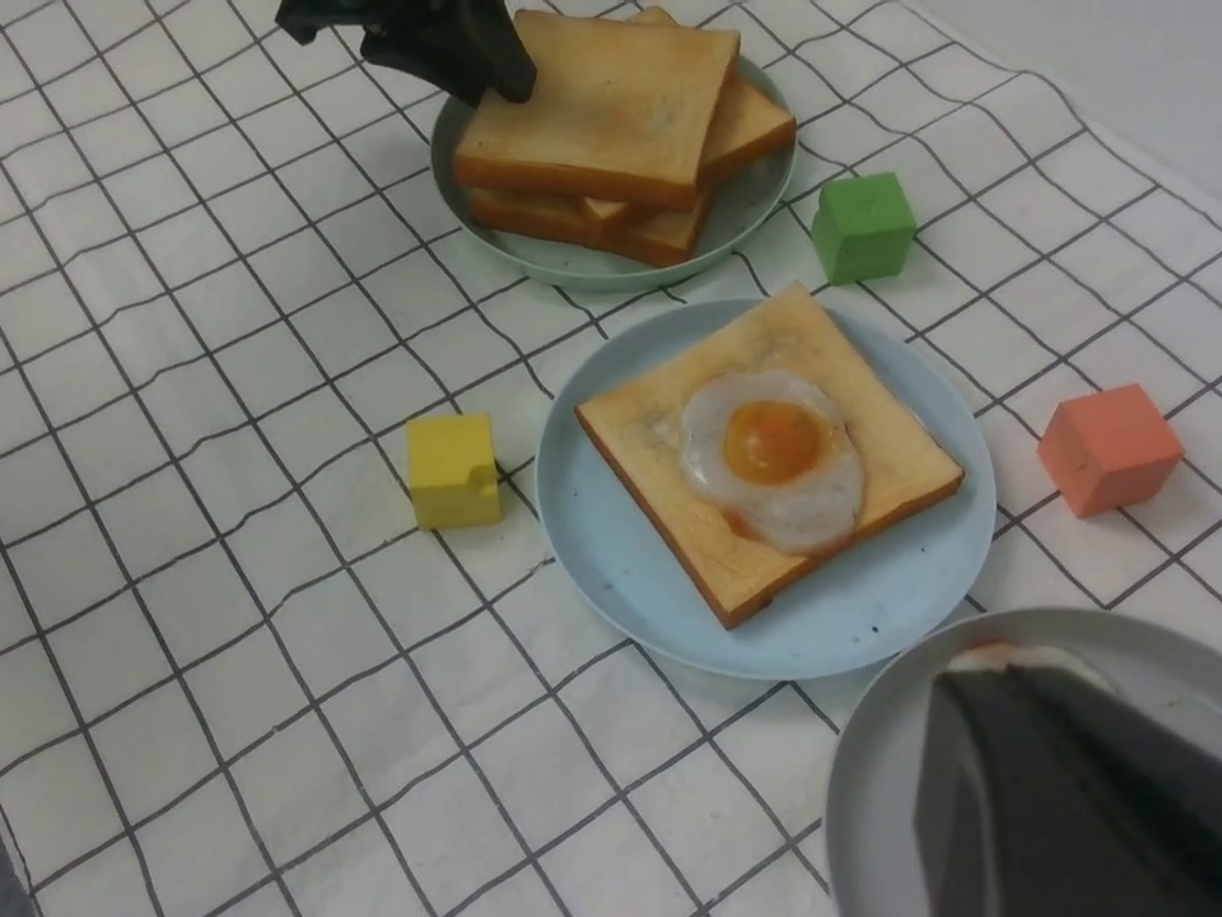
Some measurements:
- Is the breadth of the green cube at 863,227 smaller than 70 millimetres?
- yes
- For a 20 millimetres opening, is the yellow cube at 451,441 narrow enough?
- no
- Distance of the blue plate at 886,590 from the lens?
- approx. 465 millimetres
